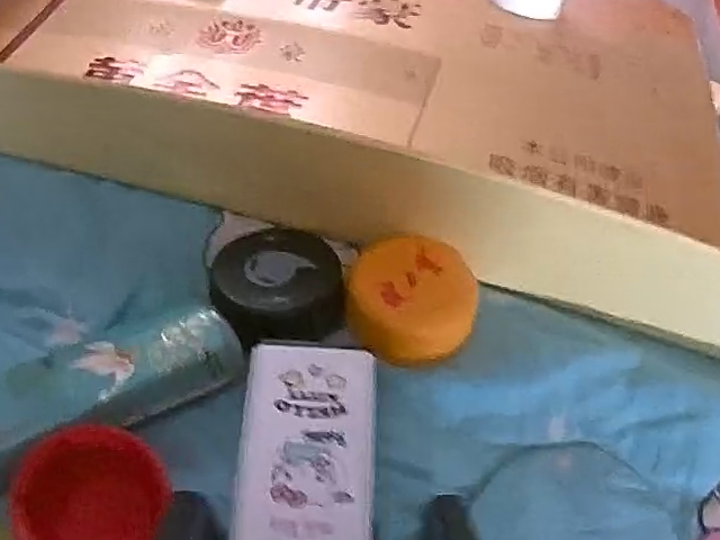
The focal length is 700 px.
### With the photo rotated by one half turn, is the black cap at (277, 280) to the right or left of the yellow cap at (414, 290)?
right

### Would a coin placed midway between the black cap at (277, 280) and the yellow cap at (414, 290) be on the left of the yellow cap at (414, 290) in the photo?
yes

